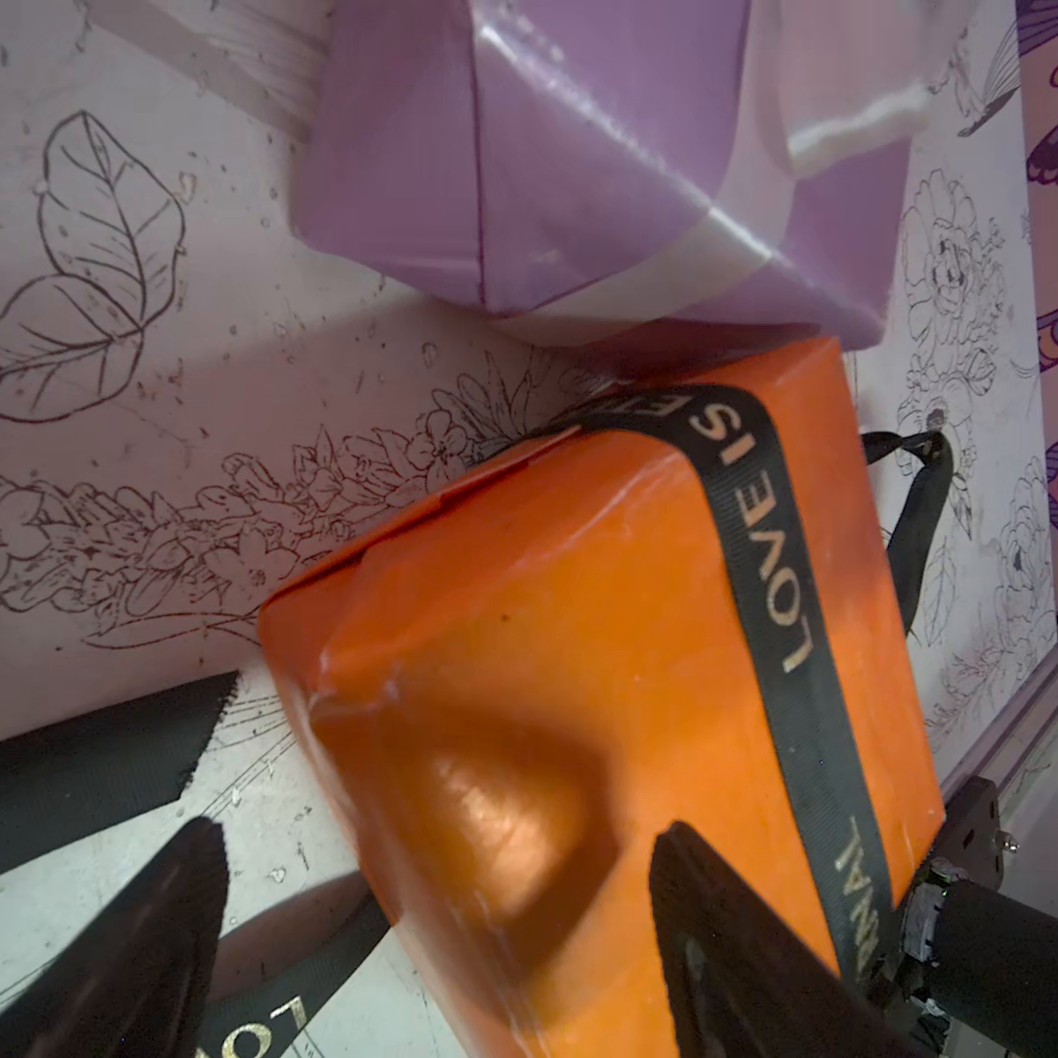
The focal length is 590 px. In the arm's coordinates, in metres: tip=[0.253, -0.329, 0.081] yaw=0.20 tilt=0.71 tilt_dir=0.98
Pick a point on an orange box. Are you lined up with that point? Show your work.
Orange box: at (604, 651)
Going straight down, the gripper lands at: (444, 854)
Error right in the picture ≈ 0.026 m
Error up in the picture ≈ 0.029 m
Picture right, in the arm's axes = (cos(yaw), sin(yaw)) = (cos(0.20), sin(0.20)) = (0.980, 0.199)
Picture up, in the arm's axes = (-sin(yaw), cos(yaw)) = (-0.199, 0.980)
Move = error right · picture right + error up · picture up = 0.026 · (0.980, 0.199) + 0.029 · (-0.199, 0.980) = (0.020, 0.034) m
Target = tip + move = (0.253, -0.329) + (0.020, 0.034) = (0.273, -0.295) m
Length of the move = √(0.020² + 0.034²) = 0.039 m
Lined up (within 0.02 m)? 0.039 ≥ 0.02, so no
